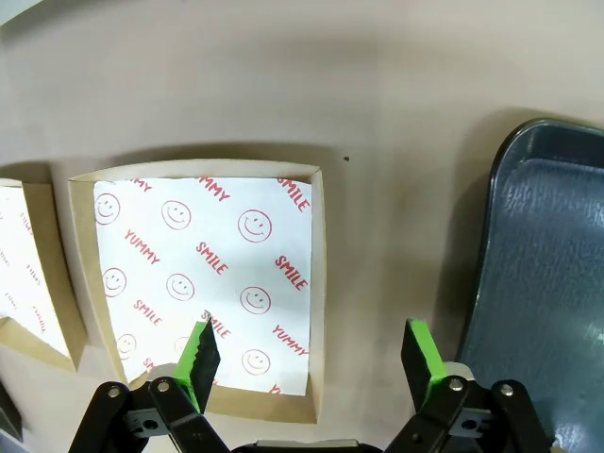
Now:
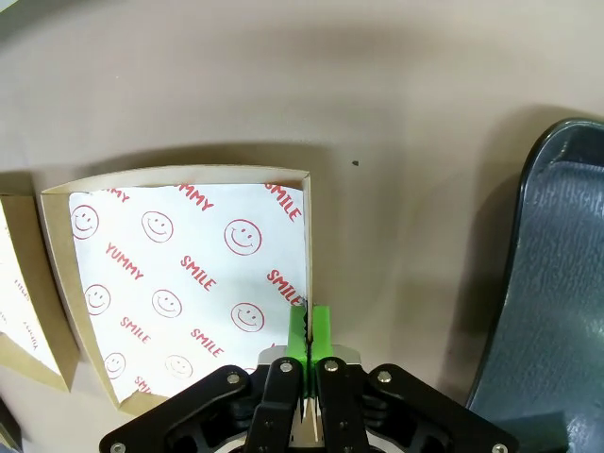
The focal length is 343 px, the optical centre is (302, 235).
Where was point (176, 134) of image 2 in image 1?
[188, 131]
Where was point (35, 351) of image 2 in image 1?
[43, 334]
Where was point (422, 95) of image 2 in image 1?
[406, 100]
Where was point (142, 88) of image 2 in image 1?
[159, 89]
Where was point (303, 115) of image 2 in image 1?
[301, 116]
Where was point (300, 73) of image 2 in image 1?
[299, 79]
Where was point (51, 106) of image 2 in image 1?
[72, 102]
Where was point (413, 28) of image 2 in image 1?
[399, 41]
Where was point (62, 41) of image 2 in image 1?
[84, 44]
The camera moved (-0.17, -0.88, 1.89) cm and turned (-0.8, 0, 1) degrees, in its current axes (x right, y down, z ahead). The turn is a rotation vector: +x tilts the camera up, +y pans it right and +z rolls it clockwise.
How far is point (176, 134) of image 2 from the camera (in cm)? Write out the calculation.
In image 1: (188, 131)
Lens distortion: too large to triangulate
Estimated depth ≈ 14.2 cm
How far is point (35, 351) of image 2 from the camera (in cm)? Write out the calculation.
In image 1: (43, 334)
Lens distortion: too large to triangulate
Estimated depth ≈ 20.8 cm
